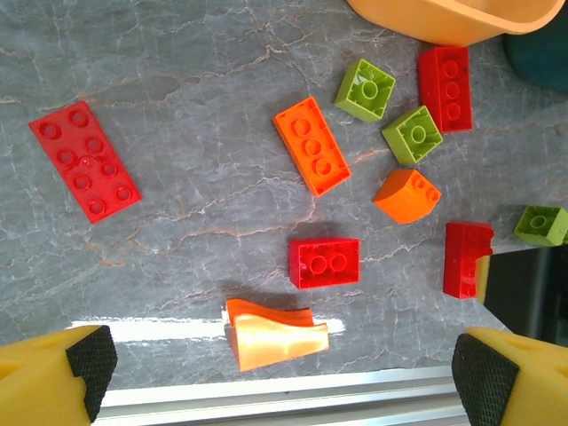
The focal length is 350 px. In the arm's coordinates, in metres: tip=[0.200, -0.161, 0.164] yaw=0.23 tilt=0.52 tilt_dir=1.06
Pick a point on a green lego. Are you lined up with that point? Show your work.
Green lego: at (366, 89)
Spot straight below the gripper: (205, 248)
Gap right in the picture: about 0.117 m
Gap up in the picture: about 0.112 m
Picture right, in the arm's axes = (cos(yaw), sin(yaw)) = (cos(0.23), sin(0.23)) = (0.974, 0.228)
Picture up, in the arm's axes = (-sin(yaw), cos(yaw)) = (-0.228, 0.974)
Move = gap right * picture right + gap up * picture up = 0.117 * (0.974, 0.228) + 0.112 * (-0.228, 0.974) = (0.088, 0.136) m
Goal = tip + move = (0.200, -0.161) + (0.088, 0.136) = (0.288, -0.025) m
Distance to move = sqrt(0.088^2 + 0.136^2) = 0.162 m
Lined up (within 0.02 m)? 0.162 >= 0.02, so no
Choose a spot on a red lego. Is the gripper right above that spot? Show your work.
Red lego: at (445, 66)
Spot straight below the gripper: (205, 248)
Gap right in the picture: about 0.182 m
Gap up in the picture: about 0.132 m
Picture right, in the arm's axes = (cos(yaw), sin(yaw)) = (cos(0.23), sin(0.23)) = (0.974, 0.228)
Picture up, in the arm's axes = (-sin(yaw), cos(yaw)) = (-0.228, 0.974)
Move = gap right * picture right + gap up * picture up = 0.182 * (0.974, 0.228) + 0.132 * (-0.228, 0.974) = (0.147, 0.170) m
Goal = tip + move = (0.200, -0.161) + (0.147, 0.170) = (0.347, 0.009) m
Distance to move = sqrt(0.147^2 + 0.170^2) = 0.225 m
Lined up (within 0.02 m)? 0.225 >= 0.02, so no
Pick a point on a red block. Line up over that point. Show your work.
Red block: at (74, 141)
Spot straight below the gripper: (205, 248)
Gap right in the picture: about -0.073 m
Gap up in the picture: about 0.069 m
Picture right, in the arm's axes = (cos(yaw), sin(yaw)) = (cos(0.23), sin(0.23)) = (0.974, 0.228)
Picture up, in the arm's axes = (-sin(yaw), cos(yaw)) = (-0.228, 0.974)
Move = gap right * picture right + gap up * picture up = -0.073 * (0.974, 0.228) + 0.069 * (-0.228, 0.974) = (-0.087, 0.051) m
Goal = tip + move = (0.200, -0.161) + (-0.087, 0.051) = (0.113, -0.110) m
Distance to move = sqrt((-0.087)^2 + 0.051^2) = 0.101 m
Already lined up (within 0.02 m)? 0.101 >= 0.02, so no
